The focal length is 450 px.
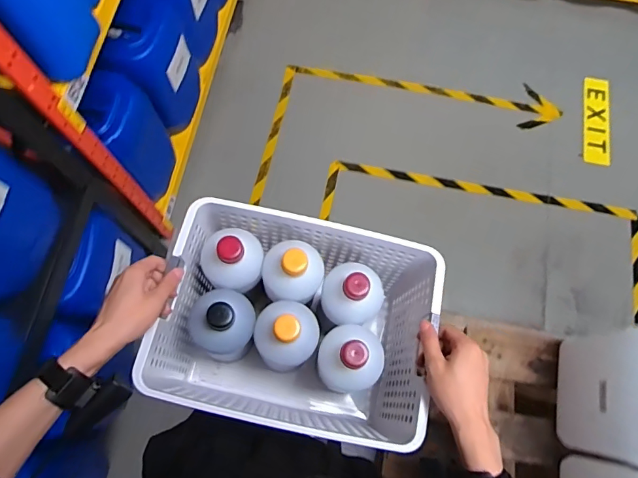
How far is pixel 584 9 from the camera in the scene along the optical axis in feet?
6.496

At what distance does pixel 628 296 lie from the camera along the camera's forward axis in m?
1.580

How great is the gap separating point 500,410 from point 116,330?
69.8cm

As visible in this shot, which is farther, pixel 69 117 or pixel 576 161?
pixel 576 161

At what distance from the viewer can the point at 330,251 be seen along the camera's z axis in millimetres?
683

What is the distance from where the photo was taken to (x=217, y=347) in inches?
22.08

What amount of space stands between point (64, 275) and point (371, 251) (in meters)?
0.753

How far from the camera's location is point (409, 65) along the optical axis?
2138 millimetres

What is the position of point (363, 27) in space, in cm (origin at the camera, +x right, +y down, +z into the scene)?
(21.5, -101.6, 216.2)

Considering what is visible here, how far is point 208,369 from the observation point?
0.724 meters

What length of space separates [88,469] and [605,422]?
125.5 centimetres

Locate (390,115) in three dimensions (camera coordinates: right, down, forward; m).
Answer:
(0.297, -0.513, 1.866)

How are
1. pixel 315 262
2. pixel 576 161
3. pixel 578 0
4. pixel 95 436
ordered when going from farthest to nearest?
pixel 578 0
pixel 576 161
pixel 95 436
pixel 315 262

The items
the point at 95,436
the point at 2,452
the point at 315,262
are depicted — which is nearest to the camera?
the point at 2,452

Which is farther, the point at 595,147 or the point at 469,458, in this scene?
the point at 595,147

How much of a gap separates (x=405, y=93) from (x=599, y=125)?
79.1 centimetres

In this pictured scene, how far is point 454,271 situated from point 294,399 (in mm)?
999

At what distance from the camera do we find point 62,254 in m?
1.001

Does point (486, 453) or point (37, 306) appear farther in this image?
point (37, 306)

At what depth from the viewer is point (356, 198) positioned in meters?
1.696

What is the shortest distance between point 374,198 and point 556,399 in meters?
0.988

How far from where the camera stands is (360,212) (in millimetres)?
1677

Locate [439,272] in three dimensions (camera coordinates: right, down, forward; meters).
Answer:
(0.158, 0.044, 0.588)
